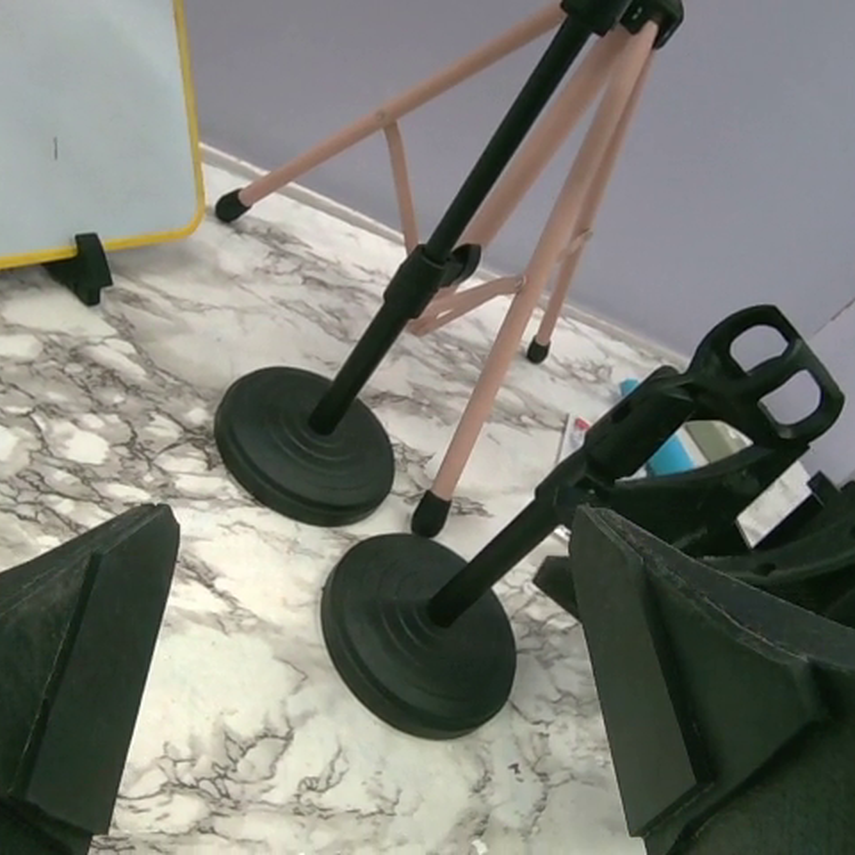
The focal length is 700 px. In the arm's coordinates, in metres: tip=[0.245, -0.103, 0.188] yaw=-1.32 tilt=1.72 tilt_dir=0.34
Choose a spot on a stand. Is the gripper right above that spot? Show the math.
Stand: pixel (415, 622)
Where the gripper would land: (141, 815)
Gap right in the image: about 0.102 m
Gap up in the image: about 0.103 m
Image right, in the arm's axes = (cos(yaw), sin(yaw)) = (cos(-1.32), sin(-1.32)) = (0.248, -0.969)
Image up, in the arm's axes = (-sin(yaw), cos(yaw)) = (0.969, 0.248)
Move = gap right * image right + gap up * image up = 0.102 * (0.248, -0.969) + 0.103 * (0.969, 0.248) = (0.125, -0.073) m
Goal = tip + move = (0.245, -0.103) + (0.125, -0.073) = (0.370, -0.176) m
Distance to move = sqrt(0.125^2 + (-0.073)^2) = 0.145 m
Lined up (within 0.02 m)? 0.145 >= 0.02, so no
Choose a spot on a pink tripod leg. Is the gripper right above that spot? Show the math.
Pink tripod leg: pixel (430, 515)
Where the gripper would land: (141, 815)
Gap right in the image: about 0.113 m
Gap up in the image: about 0.183 m
Image right, in the arm's axes = (cos(yaw), sin(yaw)) = (cos(-1.32), sin(-1.32)) = (0.248, -0.969)
Image up, in the arm's axes = (-sin(yaw), cos(yaw)) = (0.969, 0.248)
Move = gap right * image right + gap up * image up = 0.113 * (0.248, -0.969) + 0.183 * (0.969, 0.248) = (0.205, -0.064) m
Goal = tip + move = (0.245, -0.103) + (0.205, -0.064) = (0.450, -0.167) m
Distance to move = sqrt(0.205^2 + (-0.064)^2) = 0.215 m
Lined up (within 0.02 m)? 0.215 >= 0.02, so no
